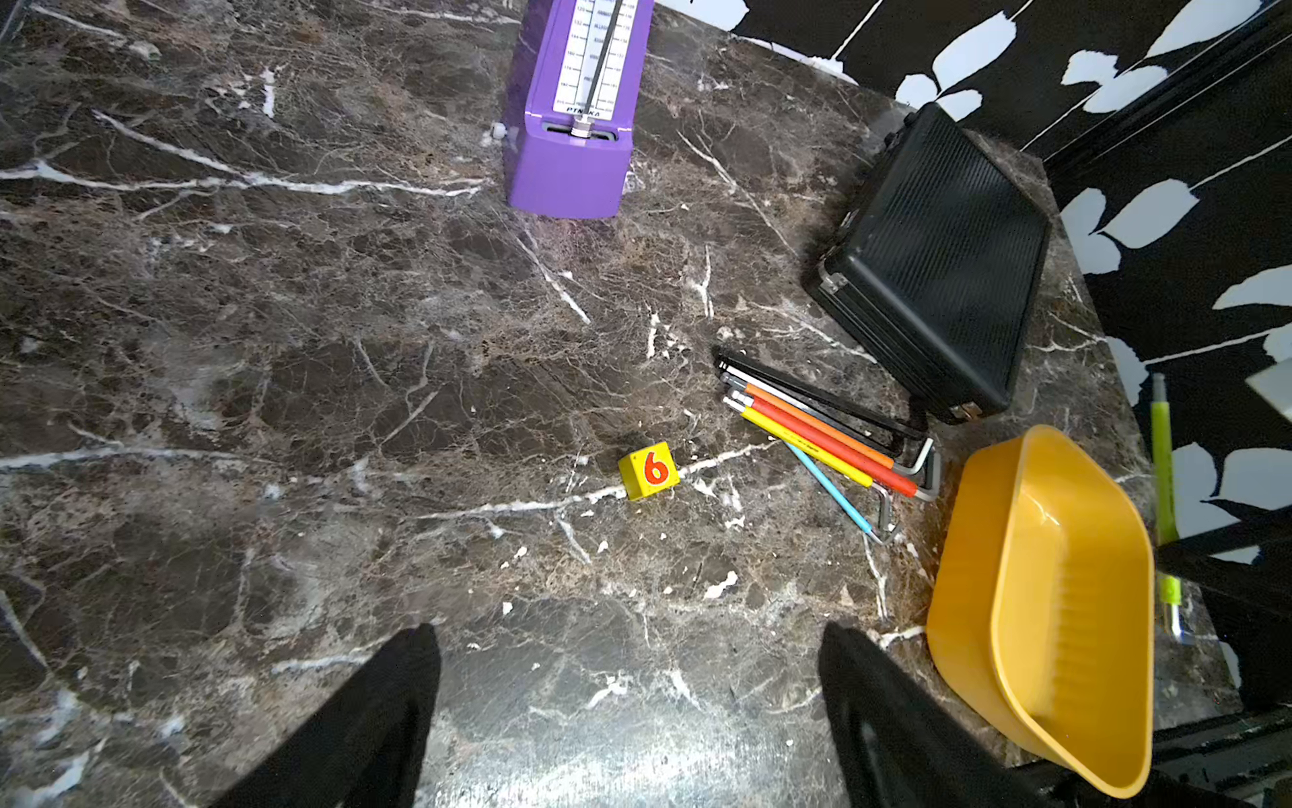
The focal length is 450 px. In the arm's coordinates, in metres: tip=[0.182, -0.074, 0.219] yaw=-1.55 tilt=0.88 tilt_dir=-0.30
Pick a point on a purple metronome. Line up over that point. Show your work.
Purple metronome: at (581, 48)
Spot straight below the gripper: (520, 600)
Offset right in the picture ≈ -0.001 m
Offset up in the picture ≈ 0.294 m
Picture right, in the arm's axes = (cos(yaw), sin(yaw)) = (cos(-1.55), sin(-1.55)) = (0.021, -1.000)
Picture up, in the arm's axes = (-sin(yaw), cos(yaw)) = (1.000, 0.021)
Move = offset right × picture right + offset up × picture up = -0.001 × (0.021, -1.000) + 0.294 × (1.000, 0.021) = (0.294, 0.007) m
Goal = tip + move = (0.182, -0.074) + (0.294, 0.007) = (0.476, -0.067) m
Length of the move = √(0.294² + 0.007²) = 0.294 m
Lined up to begin with (within 0.02 m)? 0.294 ≥ 0.02, so no
